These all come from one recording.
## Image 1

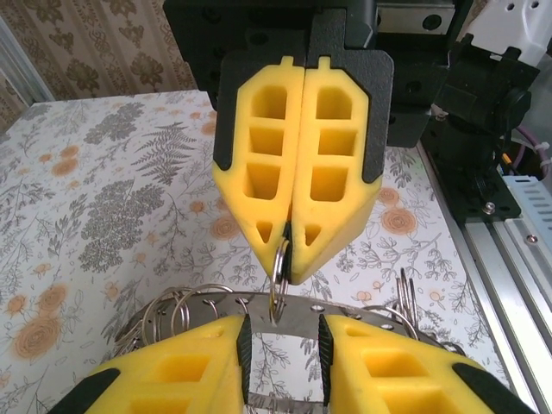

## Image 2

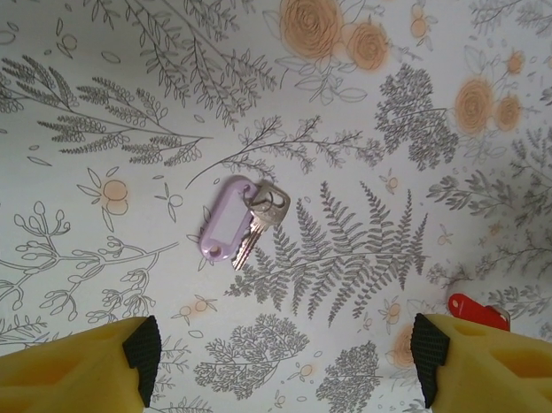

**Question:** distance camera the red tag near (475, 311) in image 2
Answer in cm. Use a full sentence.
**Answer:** The distance between the lens and the red tag near (475, 311) in image 2 is 27.9 centimeters.

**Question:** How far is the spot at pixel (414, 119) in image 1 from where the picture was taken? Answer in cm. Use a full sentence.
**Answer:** The range from the camera to the spot at pixel (414, 119) in image 1 is 14.3 centimeters.

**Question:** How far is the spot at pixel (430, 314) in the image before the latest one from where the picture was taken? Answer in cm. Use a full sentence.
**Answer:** The spot at pixel (430, 314) in the image before the latest one is at a depth of 31.0 centimeters.

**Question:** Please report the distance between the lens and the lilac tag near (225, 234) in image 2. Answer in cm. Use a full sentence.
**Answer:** The camera is separated from the lilac tag near (225, 234) in image 2 by 19.3 centimeters.

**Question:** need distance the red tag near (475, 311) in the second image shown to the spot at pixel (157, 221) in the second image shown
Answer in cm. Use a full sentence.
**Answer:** A straight line from the red tag near (475, 311) in the second image shown to the spot at pixel (157, 221) in the second image shown would be 25.9 centimeters long.

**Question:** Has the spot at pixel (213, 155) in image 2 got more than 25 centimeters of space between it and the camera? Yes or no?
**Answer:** No.

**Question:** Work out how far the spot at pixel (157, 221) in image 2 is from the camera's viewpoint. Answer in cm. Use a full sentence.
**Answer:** The depth of the spot at pixel (157, 221) in image 2 is 18.0 centimeters.

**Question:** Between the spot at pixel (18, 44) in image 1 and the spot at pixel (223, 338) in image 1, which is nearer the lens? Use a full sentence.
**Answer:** When the spot at pixel (223, 338) in image 1 and the spot at pixel (18, 44) in image 1 are compared by distance to the camera, the closer is the spot at pixel (223, 338) in image 1.

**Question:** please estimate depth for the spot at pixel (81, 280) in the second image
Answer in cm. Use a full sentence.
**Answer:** From where the picture was taken, the spot at pixel (81, 280) in the second image is about 17.0 centimeters away.

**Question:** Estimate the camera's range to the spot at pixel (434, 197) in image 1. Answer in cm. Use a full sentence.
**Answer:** The picture puts the spot at pixel (434, 197) in image 1 at a depth of 40.5 centimeters.

